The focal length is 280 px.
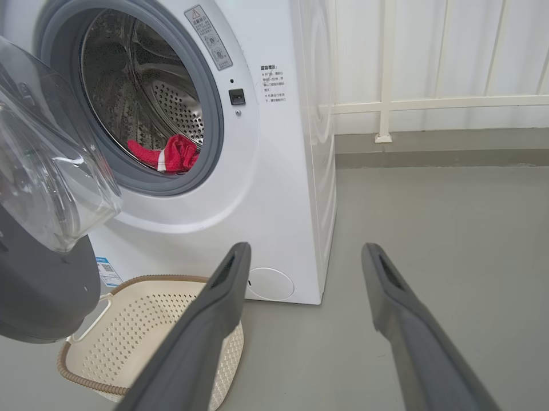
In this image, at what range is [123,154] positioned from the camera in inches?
25.29

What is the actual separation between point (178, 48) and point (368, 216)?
2.398ft

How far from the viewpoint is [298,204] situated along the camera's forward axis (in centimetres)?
49.1

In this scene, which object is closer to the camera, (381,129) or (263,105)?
(263,105)

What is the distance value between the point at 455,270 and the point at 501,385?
0.291m

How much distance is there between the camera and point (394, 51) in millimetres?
1169

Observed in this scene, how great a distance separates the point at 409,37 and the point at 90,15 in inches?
44.21

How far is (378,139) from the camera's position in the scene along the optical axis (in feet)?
4.259

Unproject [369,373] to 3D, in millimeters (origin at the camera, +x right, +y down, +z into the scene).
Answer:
(178, 319, 496)

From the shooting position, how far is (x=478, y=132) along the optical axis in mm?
1228

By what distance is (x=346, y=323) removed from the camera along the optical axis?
0.596m

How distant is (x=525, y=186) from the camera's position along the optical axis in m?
0.928

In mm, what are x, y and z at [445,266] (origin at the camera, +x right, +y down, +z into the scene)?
(444, 157, 685)

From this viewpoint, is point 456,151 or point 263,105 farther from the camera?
point 456,151

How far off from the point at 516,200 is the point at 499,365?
25.58 inches

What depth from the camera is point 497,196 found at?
2.990ft

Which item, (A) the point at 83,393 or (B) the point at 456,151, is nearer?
(A) the point at 83,393

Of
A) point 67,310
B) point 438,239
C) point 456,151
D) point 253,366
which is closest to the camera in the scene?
point 67,310

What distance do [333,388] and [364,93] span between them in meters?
1.205

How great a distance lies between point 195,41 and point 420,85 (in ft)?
3.653

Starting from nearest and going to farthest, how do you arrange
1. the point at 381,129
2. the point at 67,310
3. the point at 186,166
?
the point at 67,310
the point at 186,166
the point at 381,129

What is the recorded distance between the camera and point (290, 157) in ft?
1.472

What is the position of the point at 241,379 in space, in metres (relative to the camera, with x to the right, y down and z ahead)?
(-0.068, 0.346, 0.534)
